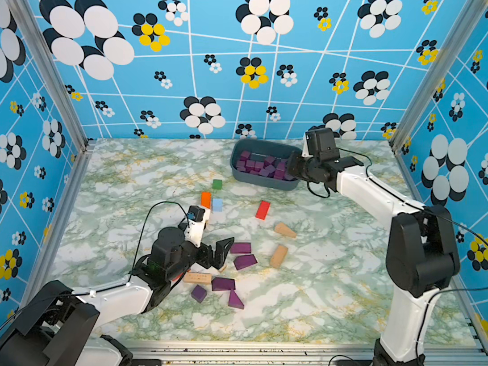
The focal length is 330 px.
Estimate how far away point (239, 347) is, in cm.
81.4
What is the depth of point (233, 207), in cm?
105.6
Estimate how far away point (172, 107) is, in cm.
115.9
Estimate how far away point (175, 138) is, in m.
1.24
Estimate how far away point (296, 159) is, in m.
0.88
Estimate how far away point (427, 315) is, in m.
0.58
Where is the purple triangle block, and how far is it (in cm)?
(235, 301), 84.5 cm
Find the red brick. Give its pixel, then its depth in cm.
(263, 206), 104.9 cm
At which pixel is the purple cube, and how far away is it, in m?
(199, 294), 0.863 m
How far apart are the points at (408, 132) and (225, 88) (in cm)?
68.3
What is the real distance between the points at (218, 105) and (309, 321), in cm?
72.8
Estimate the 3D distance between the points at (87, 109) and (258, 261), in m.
0.78
